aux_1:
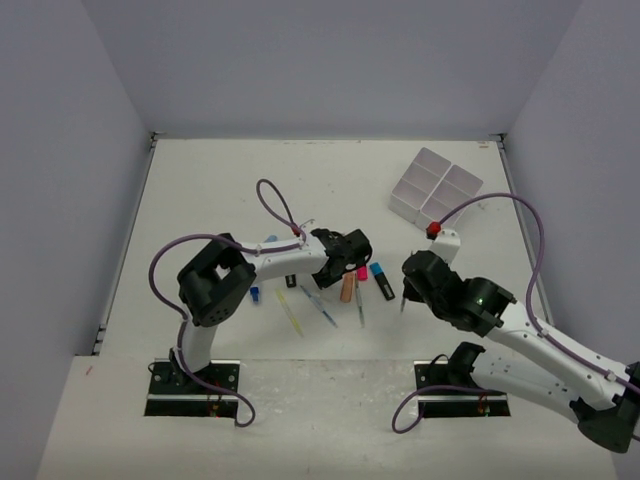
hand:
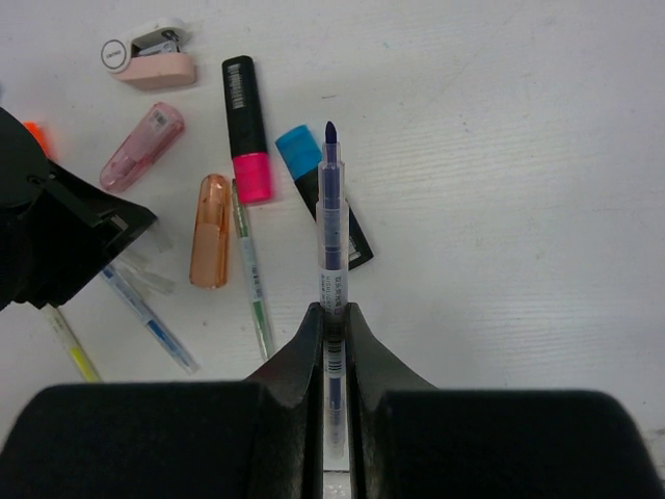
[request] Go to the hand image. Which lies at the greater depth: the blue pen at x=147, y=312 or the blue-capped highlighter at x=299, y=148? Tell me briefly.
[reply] Looks like the blue pen.
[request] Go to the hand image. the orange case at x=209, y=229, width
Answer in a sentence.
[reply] I'd say 27 millimeters.
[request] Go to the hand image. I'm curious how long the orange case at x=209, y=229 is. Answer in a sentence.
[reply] I'd guess 85 millimeters.
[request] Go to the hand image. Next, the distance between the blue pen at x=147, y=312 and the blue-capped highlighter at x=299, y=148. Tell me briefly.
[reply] Around 179 millimeters.
